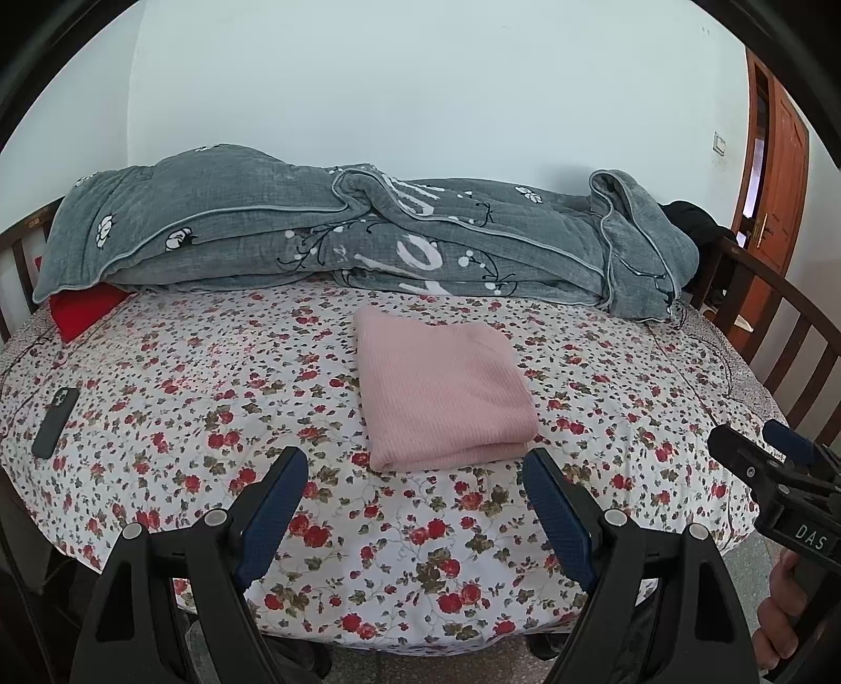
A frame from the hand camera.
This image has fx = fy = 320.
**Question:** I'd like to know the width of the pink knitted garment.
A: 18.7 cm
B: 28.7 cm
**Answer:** A

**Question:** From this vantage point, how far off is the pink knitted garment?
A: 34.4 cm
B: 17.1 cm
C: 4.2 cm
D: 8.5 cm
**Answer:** A

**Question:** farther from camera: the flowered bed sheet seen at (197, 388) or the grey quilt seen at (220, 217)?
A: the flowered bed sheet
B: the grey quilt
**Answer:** B

